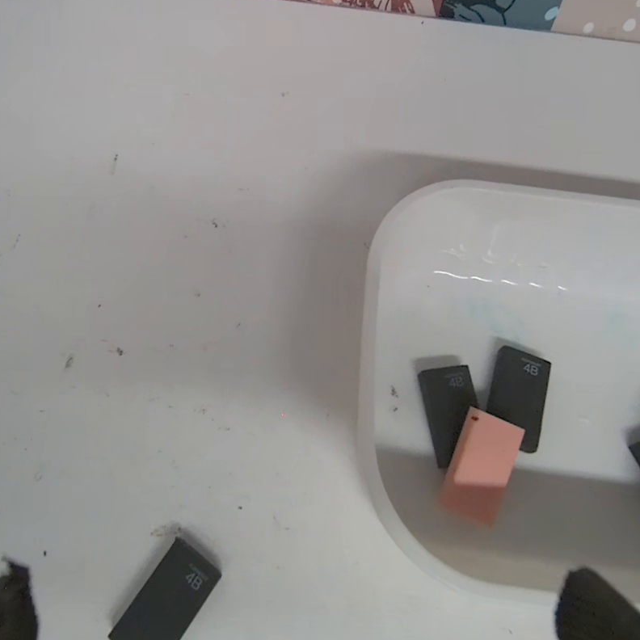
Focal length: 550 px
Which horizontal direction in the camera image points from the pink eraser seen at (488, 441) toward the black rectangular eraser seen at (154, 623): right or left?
left
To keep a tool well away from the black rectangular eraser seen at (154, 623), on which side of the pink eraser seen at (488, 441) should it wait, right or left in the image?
right
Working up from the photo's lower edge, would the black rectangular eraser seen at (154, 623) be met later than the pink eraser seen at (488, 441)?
no
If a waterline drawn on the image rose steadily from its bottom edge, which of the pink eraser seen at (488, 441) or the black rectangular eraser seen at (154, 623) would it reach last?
the pink eraser
